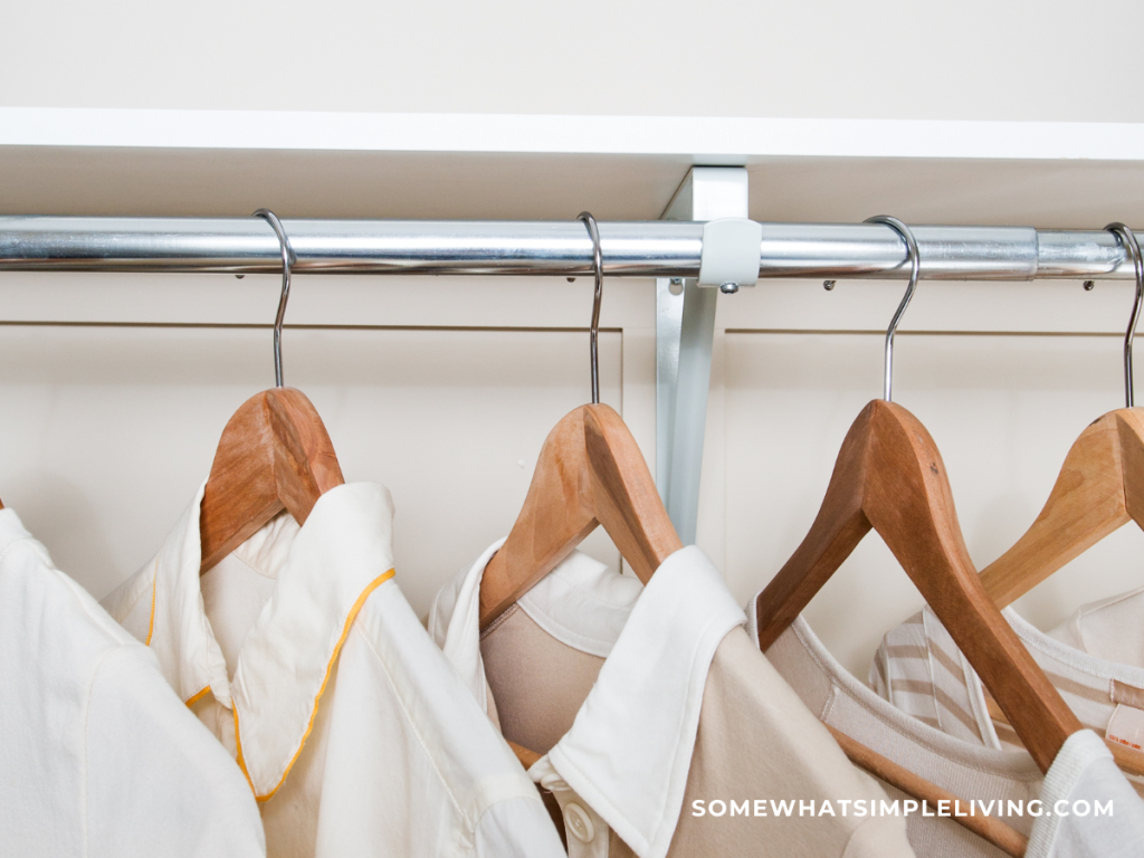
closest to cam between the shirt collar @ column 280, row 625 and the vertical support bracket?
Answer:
the shirt collar
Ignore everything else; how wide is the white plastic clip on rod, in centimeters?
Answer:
3.1 centimetres
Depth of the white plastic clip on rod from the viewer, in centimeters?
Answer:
36.9 centimetres
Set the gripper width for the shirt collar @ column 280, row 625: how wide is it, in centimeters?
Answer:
8.4 centimetres
